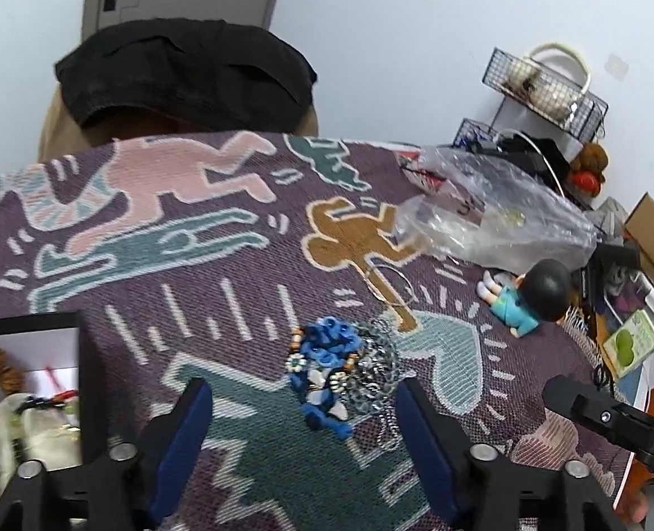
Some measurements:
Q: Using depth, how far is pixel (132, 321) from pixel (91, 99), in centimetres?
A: 38.9 centimetres
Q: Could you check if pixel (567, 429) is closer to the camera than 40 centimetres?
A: Yes
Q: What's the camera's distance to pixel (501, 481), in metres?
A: 0.060 metres
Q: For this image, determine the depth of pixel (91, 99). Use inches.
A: 15.0 inches
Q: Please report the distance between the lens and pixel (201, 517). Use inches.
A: 5.6 inches
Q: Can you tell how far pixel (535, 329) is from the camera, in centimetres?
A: 34.5 centimetres
